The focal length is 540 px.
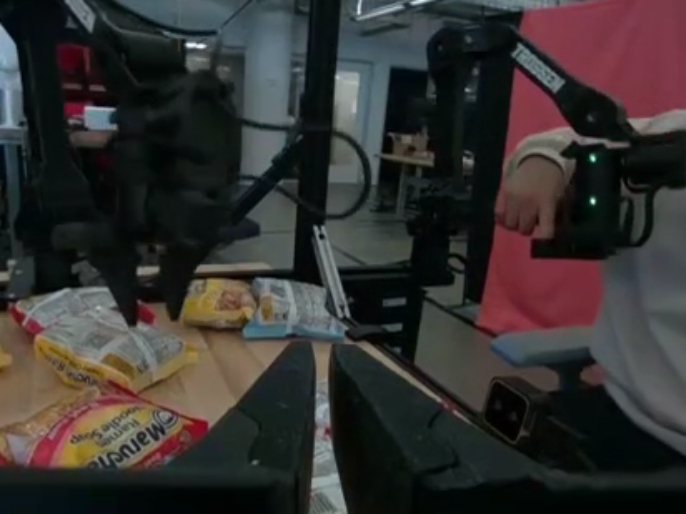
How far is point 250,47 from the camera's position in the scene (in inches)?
184.16

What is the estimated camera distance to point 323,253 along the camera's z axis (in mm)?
825

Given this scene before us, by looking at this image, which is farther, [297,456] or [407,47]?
[407,47]

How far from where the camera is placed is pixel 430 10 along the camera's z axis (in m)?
4.79

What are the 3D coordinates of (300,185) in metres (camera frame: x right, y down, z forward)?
(-0.066, -0.107, 0.815)

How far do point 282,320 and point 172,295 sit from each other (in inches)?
6.32

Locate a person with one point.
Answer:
(676, 306)

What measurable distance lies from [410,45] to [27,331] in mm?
4711

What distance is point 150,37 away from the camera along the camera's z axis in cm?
49.5

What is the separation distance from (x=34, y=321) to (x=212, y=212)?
10.32 inches

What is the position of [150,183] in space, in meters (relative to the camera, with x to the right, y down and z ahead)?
(-0.173, -0.066, 0.472)

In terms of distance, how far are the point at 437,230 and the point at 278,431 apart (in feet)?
3.00

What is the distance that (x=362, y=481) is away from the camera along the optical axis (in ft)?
0.27

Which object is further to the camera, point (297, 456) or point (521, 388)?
point (521, 388)

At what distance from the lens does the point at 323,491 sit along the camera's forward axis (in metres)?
0.34

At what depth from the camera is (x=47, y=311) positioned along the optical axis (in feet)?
1.89

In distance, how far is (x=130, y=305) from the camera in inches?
19.39
